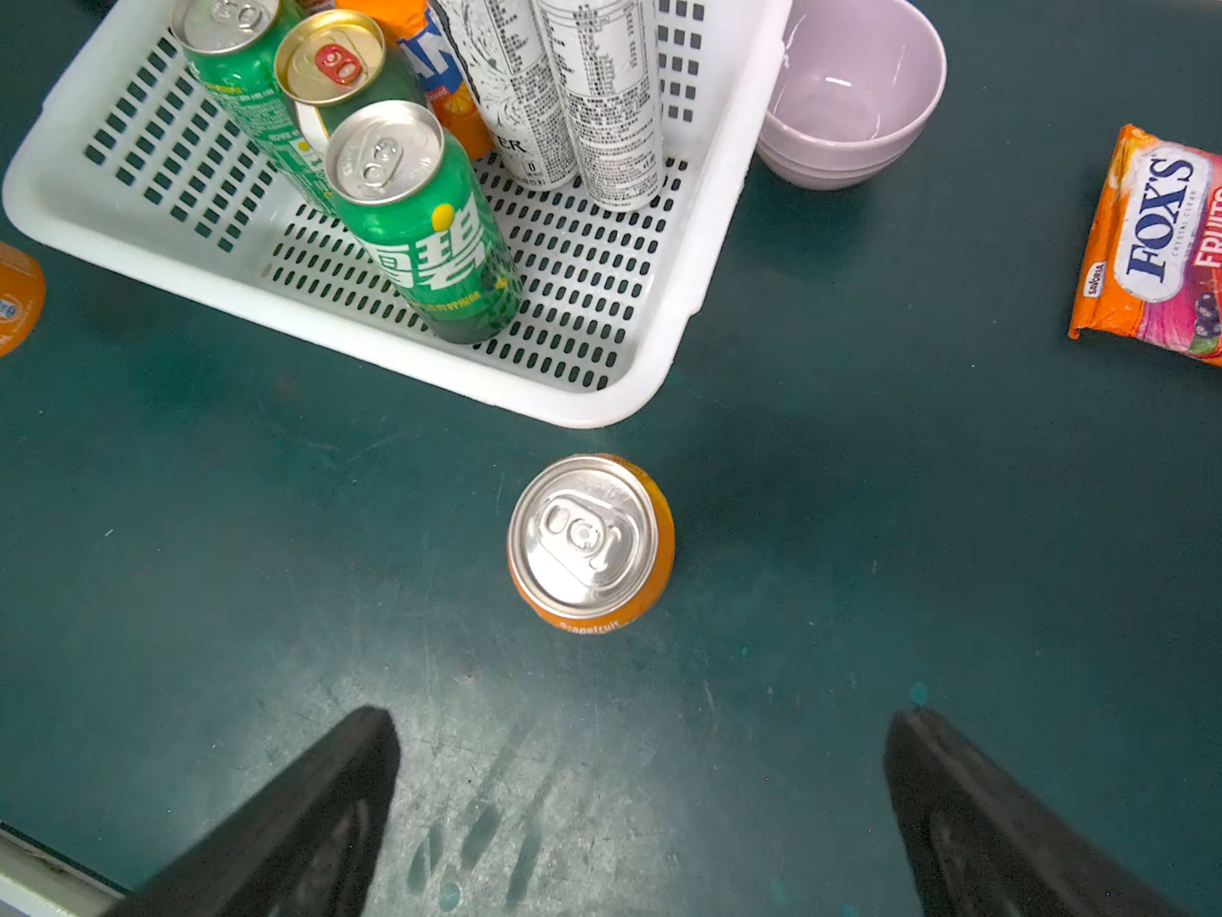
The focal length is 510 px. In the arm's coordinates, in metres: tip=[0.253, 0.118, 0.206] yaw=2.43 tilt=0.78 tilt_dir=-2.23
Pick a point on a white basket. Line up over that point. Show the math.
White basket: pixel (139, 183)
Where the gripper would land: (651, 668)
Error right in the image ≈ -0.293 m
Error up in the image ≈ 0.246 m
Image right, in the arm's axes = (cos(yaw), sin(yaw)) = (cos(2.43), sin(2.43)) = (-0.757, 0.653)
Image up, in the arm's axes = (-sin(yaw), cos(yaw)) = (-0.653, -0.757)
Move = error right × image right + error up × image up = -0.293 × (-0.757, 0.653) + 0.246 × (-0.653, -0.757) = (0.061, -0.378) m
New position = tip + move = (0.253, 0.118) + (0.061, -0.378) = (0.314, -0.260) m
Distance to move = √(0.061² + (-0.378)²) = 0.383 m
Lined up before moving (within 0.02 m)? 0.383 ≥ 0.02, so no
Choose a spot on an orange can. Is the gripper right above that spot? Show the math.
Orange can: pixel (440, 81)
Where the gripper would land: (651, 668)
Error right in the image ≈ -0.121 m
Error up in the image ≈ 0.306 m
Image right, in the arm's axes = (cos(yaw), sin(yaw)) = (cos(2.43), sin(2.43)) = (-0.757, 0.653)
Image up, in the arm's axes = (-sin(yaw), cos(yaw)) = (-0.653, -0.757)
Move = error right × image right + error up × image up = -0.121 × (-0.757, 0.653) + 0.306 × (-0.653, -0.757) = (-0.108, -0.311) m
New position = tip + move = (0.253, 0.118) + (-0.108, -0.311) = (0.145, -0.193) m
Distance to move = √((-0.108)² + (-0.311)²) = 0.329 m
Lined up (within 0.02 m)? 0.329 ≥ 0.02, so no
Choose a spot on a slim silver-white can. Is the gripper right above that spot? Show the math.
Slim silver-white can: pixel (597, 33)
Where the gripper would land: (651, 668)
Error right in the image ≈ -0.020 m
Error up in the image ≈ 0.259 m
Image right, in the arm's axes = (cos(yaw), sin(yaw)) = (cos(2.43), sin(2.43)) = (-0.757, 0.653)
Image up, in the arm's axes = (-sin(yaw), cos(yaw)) = (-0.653, -0.757)
Move = error right × image right + error up × image up = -0.020 × (-0.757, 0.653) + 0.259 × (-0.653, -0.757) = (-0.154, -0.209) m
New position = tip + move = (0.253, 0.118) + (-0.154, -0.209) = (0.099, -0.091) m
Distance to move = √((-0.154)² + (-0.209)²) = 0.260 m
Lined up (within 0.02 m)? 0.260 ≥ 0.02, so no
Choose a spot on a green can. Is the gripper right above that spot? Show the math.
Green can: pixel (409, 196)
Where the gripper would land: (651, 668)
Error right in the image ≈ -0.101 m
Error up in the image ≈ 0.185 m
Image right, in the arm's axes = (cos(yaw), sin(yaw)) = (cos(2.43), sin(2.43)) = (-0.757, 0.653)
Image up, in the arm's axes = (-sin(yaw), cos(yaw)) = (-0.653, -0.757)
Move = error right × image right + error up × image up = -0.101 × (-0.757, 0.653) + 0.185 × (-0.653, -0.757) = (-0.044, -0.206) m
New position = tip + move = (0.253, 0.118) + (-0.044, -0.206) = (0.209, -0.088) m
Distance to move = √((-0.044)² + (-0.206)²) = 0.211 m
Lined up (within 0.02 m)? 0.211 ≥ 0.02, so no
